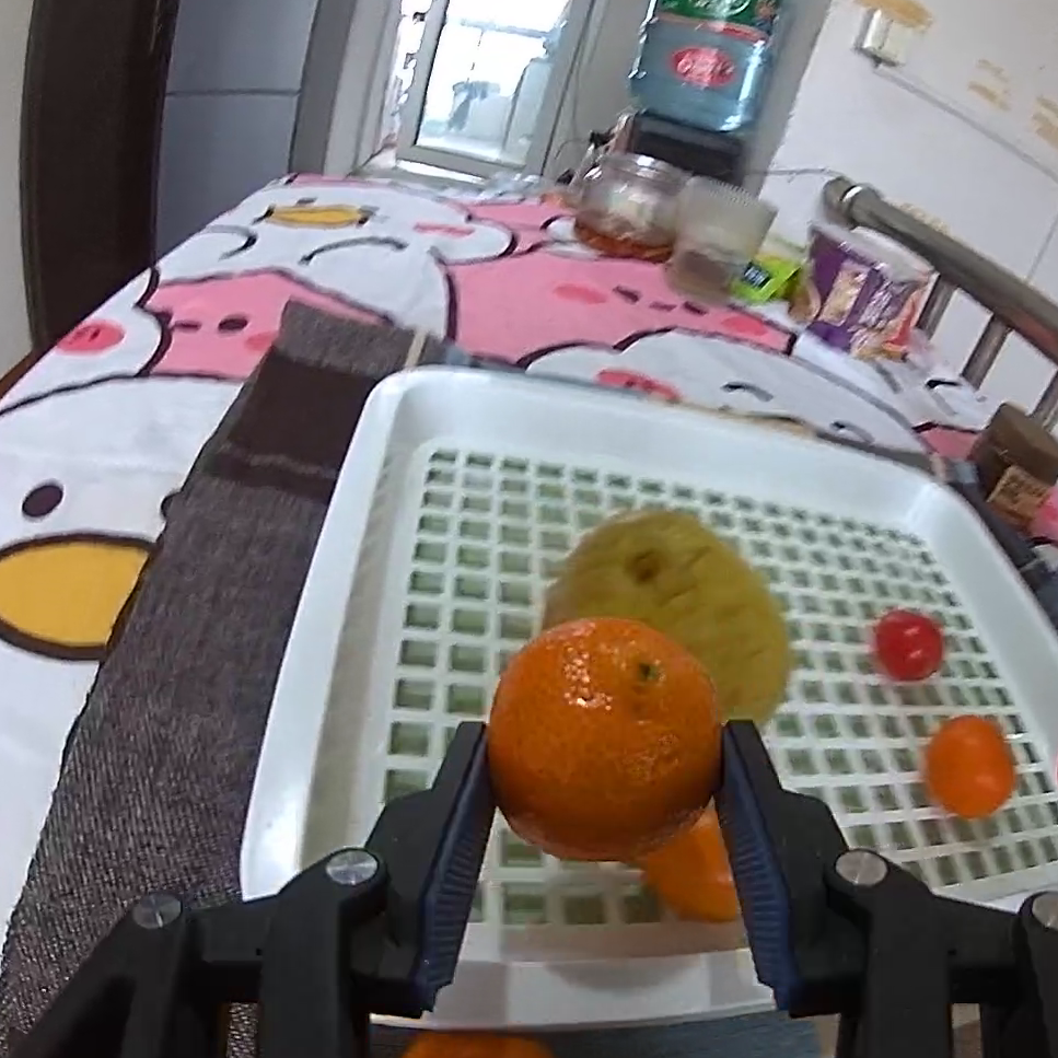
**Question:** Let me know whether the big orange at column 603, row 733 exceeds 20 mm in width. Yes or no?
**Answer:** Yes.

**Question:** how far is it the white slotted tray at column 476, row 477 to the big orange at column 603, row 733
Tell me briefly.
**Answer:** It's about 195 mm.

**Question:** Compare the depth of the big orange at column 603, row 733 and the white slotted tray. Which is farther? Tell me briefly.
**Answer:** the white slotted tray

